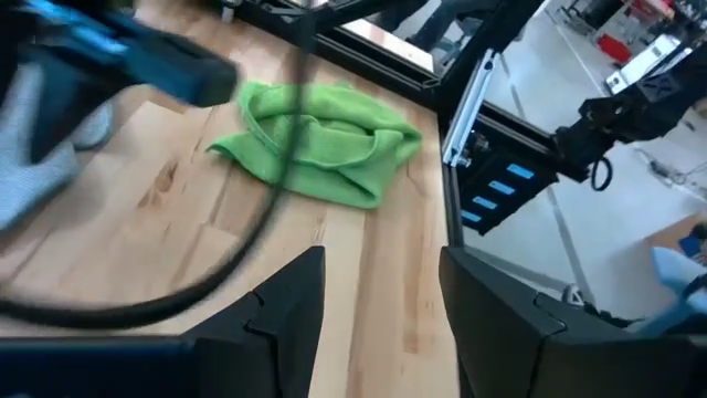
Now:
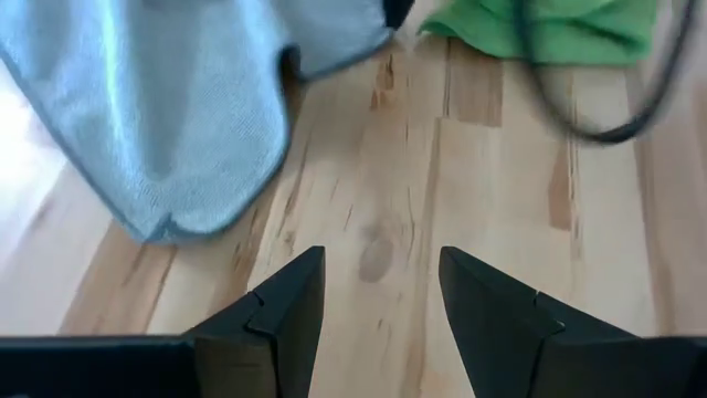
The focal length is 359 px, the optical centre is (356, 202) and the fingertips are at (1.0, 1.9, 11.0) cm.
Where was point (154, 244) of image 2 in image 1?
out of view
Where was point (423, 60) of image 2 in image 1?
[205, 173]
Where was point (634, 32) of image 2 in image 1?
[370, 186]
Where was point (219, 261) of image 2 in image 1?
out of view
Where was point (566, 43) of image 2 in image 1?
[323, 184]
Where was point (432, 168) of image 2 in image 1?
[179, 270]
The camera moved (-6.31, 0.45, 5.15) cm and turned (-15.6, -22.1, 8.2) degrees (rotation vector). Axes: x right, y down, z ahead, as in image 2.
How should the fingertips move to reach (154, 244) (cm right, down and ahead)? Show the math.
Same point in image 1: out of view, so can't triangulate
Depth by eye ≈ 19.9 cm
Right of the camera = (x − centre x) × depth / focal length = (154 − 356) × 19.9 / 359 = -11.2 cm
Down from the camera = (y − centre y) × depth / focal length = (244 − 202) × 19.9 / 359 = 2.3 cm
From the fingertips = (right, down, depth) − fingertips = (-11.2, 2.3, 19.9) − (1.0, 1.9, 11.0) = (-12.2, 0.4, 8.9) cm
Between the fingers? no
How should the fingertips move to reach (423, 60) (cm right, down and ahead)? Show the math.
Same point in image 1: (205, 173)
Lens distortion: small
Corrected for the turn = (205, 173) rotated by (15.6, 22.1, -8.2) degrees = (339, 88)
Parallax in x = 339 − 423 = -84 px
Pixels from centre = 339 − 356 = -17 px
Depth = (focal length × move right − pixels from centre × move ahead) / parallax = (359 × (-6.31) − (-17) × 5.15) / (-84) = (-2265.29 − (-87.55)) / (-84) = -2177.74 / (-84) = 25.9 cm
Right of the camera = (x − centre x) × depth / focal length = (423 − 356) × 25.9 / 359 = 4.8 cm
Down from the camera = (y − centre y) × depth / focal length = (60 − 202) × 25.9 / 359 = -10.2 cm
From the fingertips = (right, down, depth) − fingertips = (4.8, -10.2, 25.9) − (1.0, 1.9, 11.0) = (3.8, -12.1, 14.9) cm
Between the fingers? no
